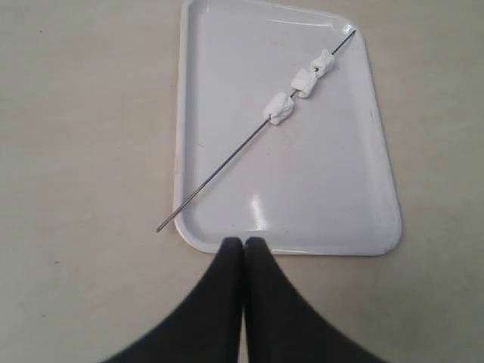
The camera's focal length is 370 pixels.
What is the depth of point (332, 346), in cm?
6.3
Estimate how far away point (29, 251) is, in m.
0.256
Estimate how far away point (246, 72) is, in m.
0.363
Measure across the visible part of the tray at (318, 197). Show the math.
Actual span ~ 20.2 cm
Edge pixels: (177, 125), (382, 129)
Apparent span = sqrt((382 - 177)**2 + (129 - 125)**2) = 205 px
